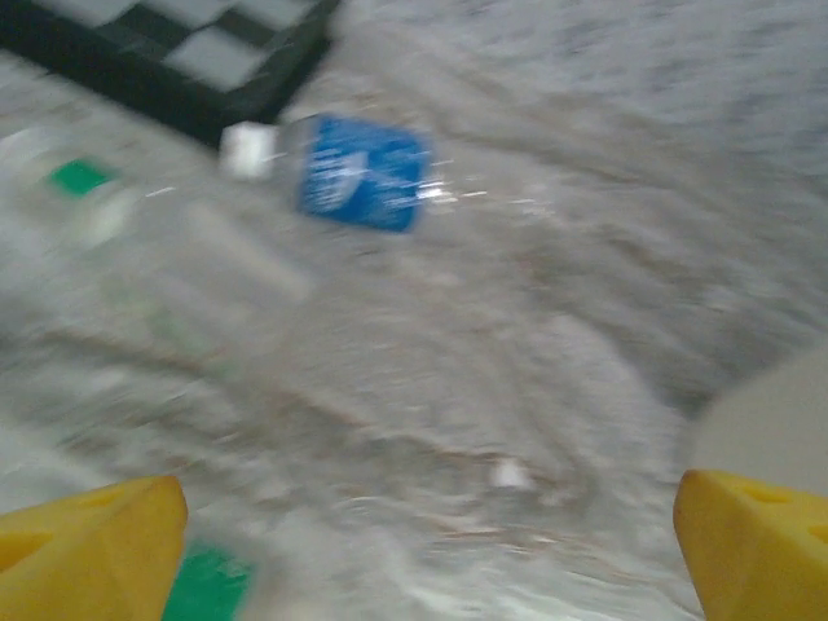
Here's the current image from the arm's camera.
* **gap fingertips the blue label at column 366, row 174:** 23 cm
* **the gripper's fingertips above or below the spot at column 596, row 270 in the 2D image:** below
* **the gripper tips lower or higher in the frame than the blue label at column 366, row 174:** lower
